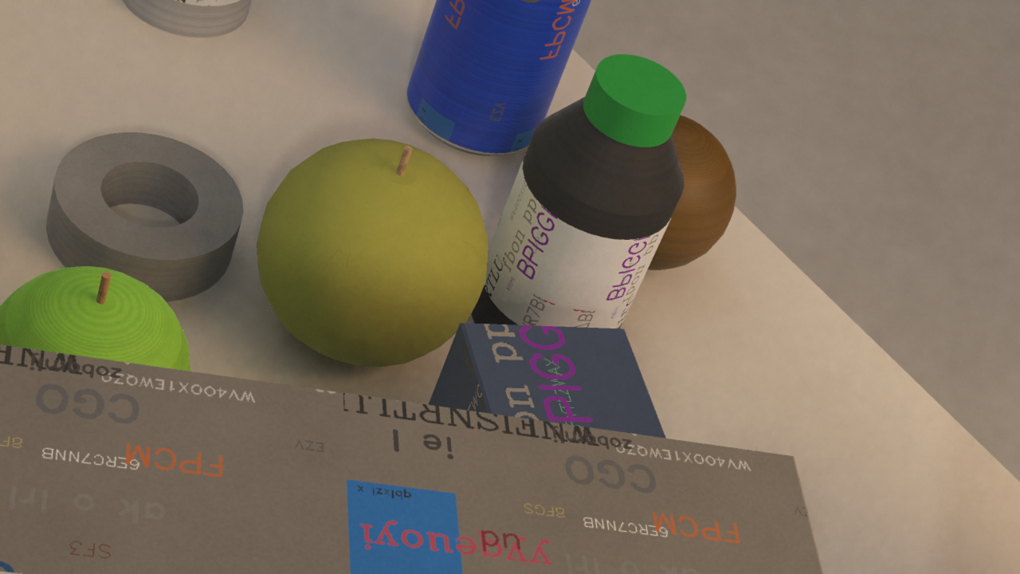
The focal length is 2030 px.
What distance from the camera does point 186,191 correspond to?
675mm

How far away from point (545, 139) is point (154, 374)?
28.9 centimetres

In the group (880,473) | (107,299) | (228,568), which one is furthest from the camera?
(880,473)

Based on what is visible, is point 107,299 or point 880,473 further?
point 880,473

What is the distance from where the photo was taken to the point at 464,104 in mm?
739

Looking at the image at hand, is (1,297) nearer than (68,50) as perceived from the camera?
Yes

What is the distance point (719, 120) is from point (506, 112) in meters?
1.224

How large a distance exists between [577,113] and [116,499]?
1.042 ft

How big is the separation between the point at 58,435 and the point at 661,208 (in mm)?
318

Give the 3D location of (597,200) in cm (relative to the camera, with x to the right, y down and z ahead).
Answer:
(2.7, -2.7, 63.6)

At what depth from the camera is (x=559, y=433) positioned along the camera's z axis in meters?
0.395

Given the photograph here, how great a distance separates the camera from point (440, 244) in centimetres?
62.1

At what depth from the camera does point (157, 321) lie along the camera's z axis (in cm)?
57.4

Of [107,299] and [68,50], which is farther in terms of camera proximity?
[68,50]

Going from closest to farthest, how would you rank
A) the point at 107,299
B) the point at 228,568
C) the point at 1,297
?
the point at 228,568 → the point at 107,299 → the point at 1,297

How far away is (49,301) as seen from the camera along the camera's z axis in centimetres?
56.6

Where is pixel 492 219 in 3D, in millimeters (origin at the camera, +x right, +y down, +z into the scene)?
(-6, -24, 734)

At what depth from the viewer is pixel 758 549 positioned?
1.274 ft

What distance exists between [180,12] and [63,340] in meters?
0.225

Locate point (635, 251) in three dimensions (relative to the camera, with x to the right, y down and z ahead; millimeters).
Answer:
(40, -11, 653)

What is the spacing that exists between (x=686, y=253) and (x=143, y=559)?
0.394 metres

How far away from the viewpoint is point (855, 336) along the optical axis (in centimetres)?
74.7

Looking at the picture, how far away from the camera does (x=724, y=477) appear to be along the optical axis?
400 mm
